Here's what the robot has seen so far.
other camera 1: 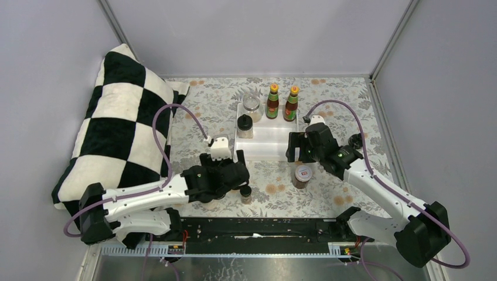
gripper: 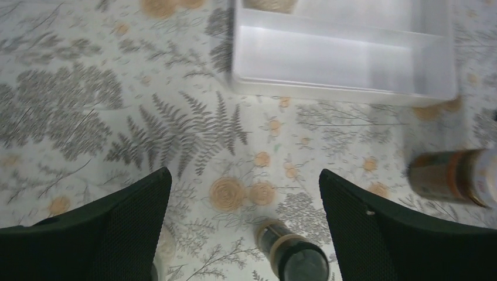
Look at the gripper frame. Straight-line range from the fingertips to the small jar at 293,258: 82 millimeters.
